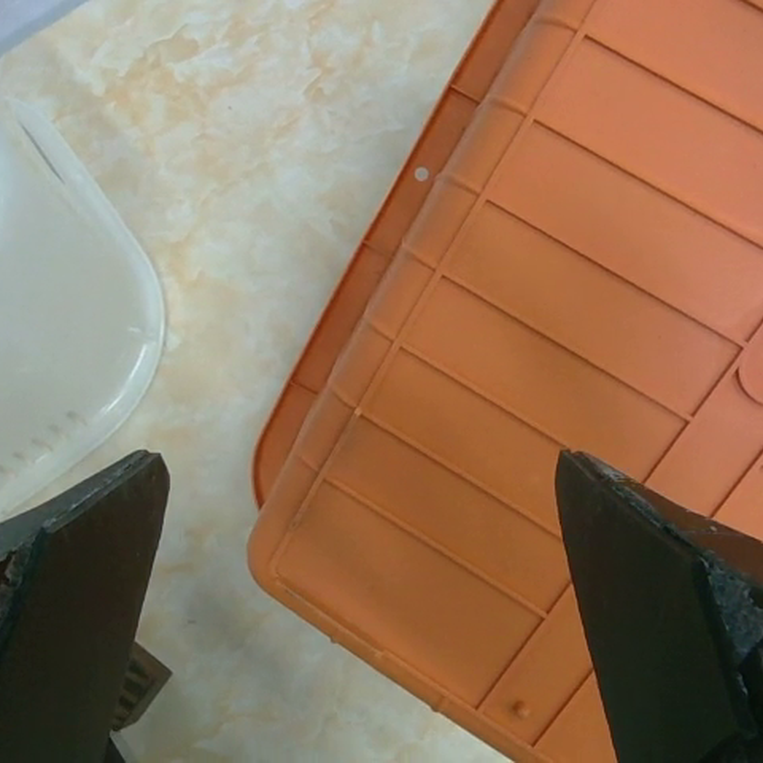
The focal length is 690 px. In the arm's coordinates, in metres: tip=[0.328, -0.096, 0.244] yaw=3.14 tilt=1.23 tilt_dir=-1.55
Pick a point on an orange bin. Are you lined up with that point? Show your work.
Orange bin: pixel (681, 282)
Going straight down, the gripper lands at: (372, 517)
Gap right in the image ≈ 0.084 m
Gap up in the image ≈ 0.052 m
Image right, in the arm's axes = (cos(yaw), sin(yaw)) = (cos(3.14), sin(3.14)) = (-1.000, 0.002)
Image up, in the arm's axes = (-sin(yaw), cos(yaw)) = (-0.002, -1.000)
Move = gap right × image right + gap up × image up = 0.084 × (-1.000, 0.002) + 0.052 × (-0.002, -1.000) = (-0.084, -0.052) m
New position = tip + move = (0.328, -0.096) + (-0.084, -0.052) = (0.244, -0.148) m
Length of the move = √((-0.084)² + (-0.052)²) = 0.099 m
Lined up (within 0.02 m)? 0.099 ≥ 0.02, so no
